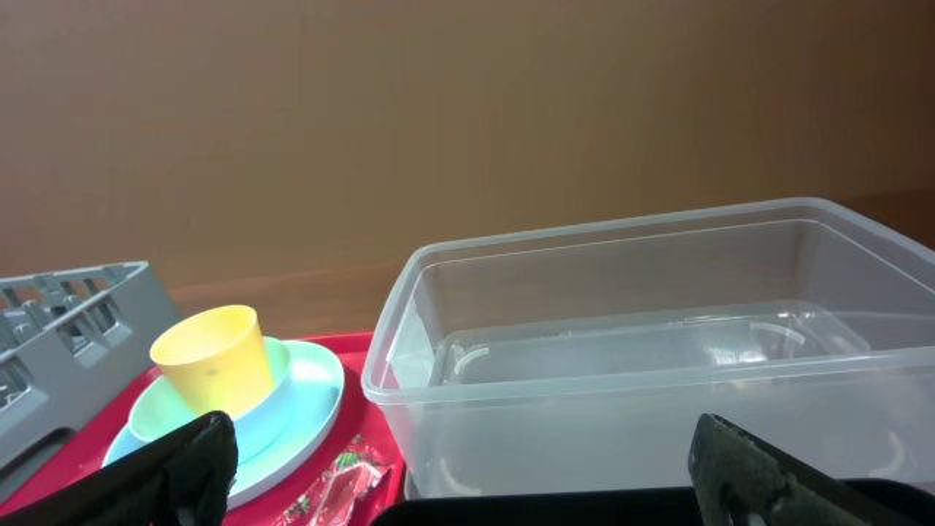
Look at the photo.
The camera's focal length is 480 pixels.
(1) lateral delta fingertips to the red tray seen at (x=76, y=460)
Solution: 31.6 centimeters left.
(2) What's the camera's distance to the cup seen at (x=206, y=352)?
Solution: 34.6 centimeters.
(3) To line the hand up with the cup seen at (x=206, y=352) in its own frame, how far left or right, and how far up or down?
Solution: 18.9 centimeters left / 13.3 centimeters down.
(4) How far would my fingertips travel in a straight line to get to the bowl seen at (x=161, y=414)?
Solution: 37.2 centimeters.
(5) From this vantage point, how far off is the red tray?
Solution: 38.2 centimeters.
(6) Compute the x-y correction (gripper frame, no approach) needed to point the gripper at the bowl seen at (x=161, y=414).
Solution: 23.8 centimeters left / 19.1 centimeters down.
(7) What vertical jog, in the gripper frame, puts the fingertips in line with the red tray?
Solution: 23.5 centimeters down.
